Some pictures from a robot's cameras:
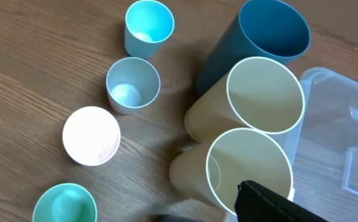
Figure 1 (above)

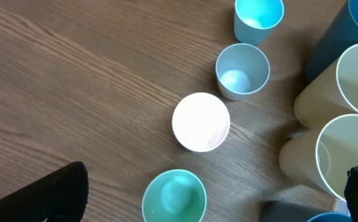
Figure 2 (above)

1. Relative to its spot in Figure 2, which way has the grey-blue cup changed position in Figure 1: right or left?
left
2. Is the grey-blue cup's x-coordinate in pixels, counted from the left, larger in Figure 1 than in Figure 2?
no
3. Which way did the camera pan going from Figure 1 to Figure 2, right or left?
left
